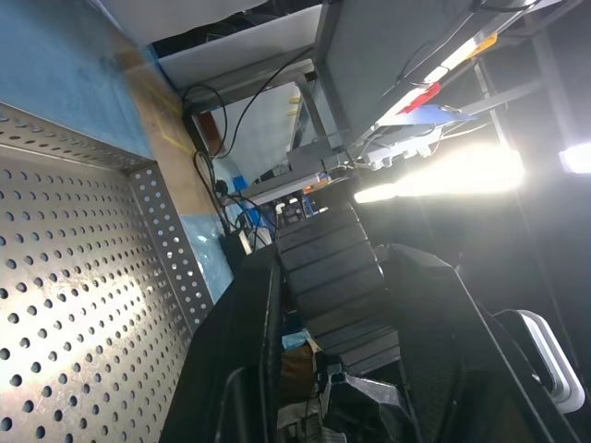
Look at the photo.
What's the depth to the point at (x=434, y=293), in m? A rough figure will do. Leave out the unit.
0.07

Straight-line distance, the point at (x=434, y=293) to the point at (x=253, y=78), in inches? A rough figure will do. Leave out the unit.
41

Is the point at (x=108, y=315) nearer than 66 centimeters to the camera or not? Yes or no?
Yes

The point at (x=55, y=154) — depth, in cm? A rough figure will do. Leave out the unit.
28

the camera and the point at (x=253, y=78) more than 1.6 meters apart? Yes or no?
No

